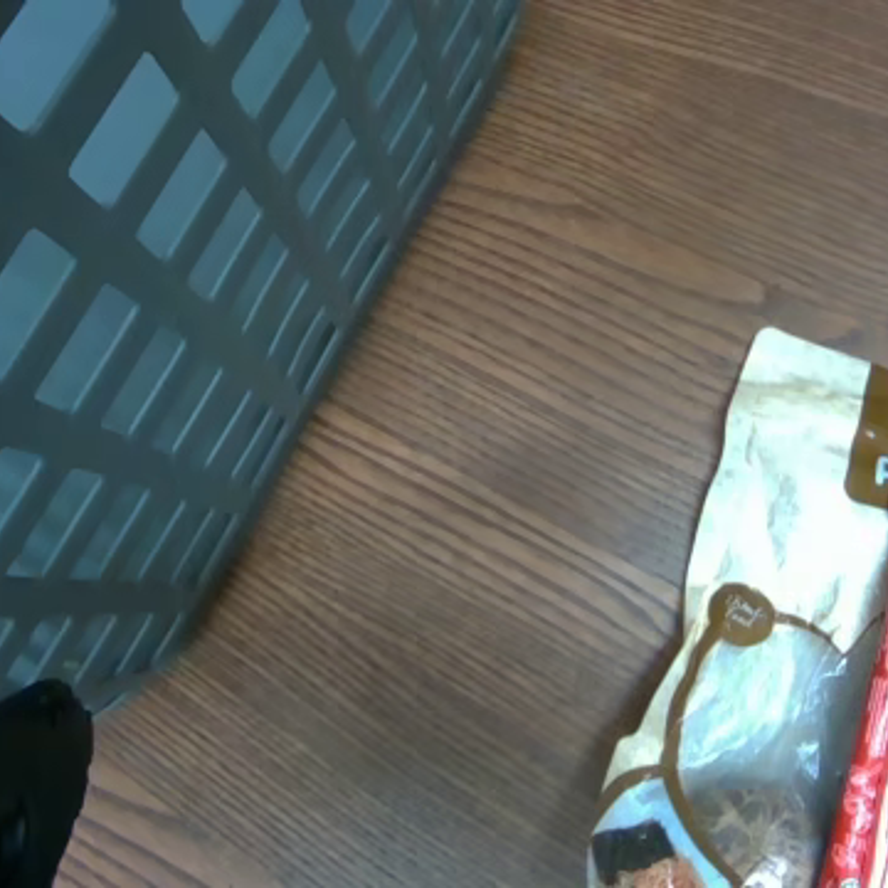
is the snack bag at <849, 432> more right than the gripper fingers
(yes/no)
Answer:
yes
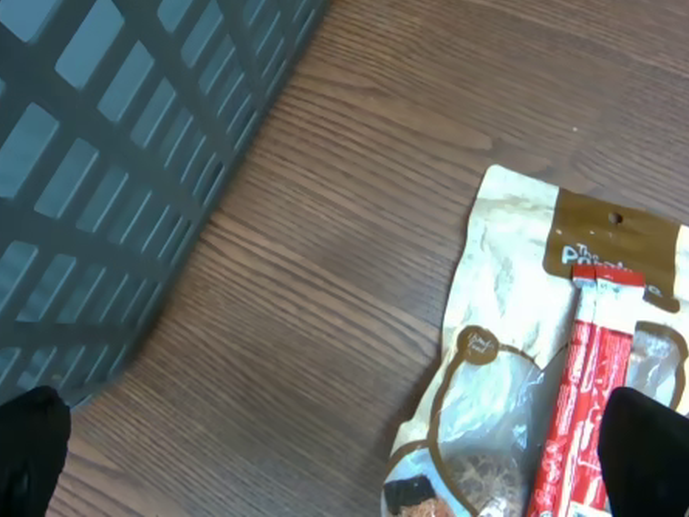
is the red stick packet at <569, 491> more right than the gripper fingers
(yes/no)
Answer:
yes
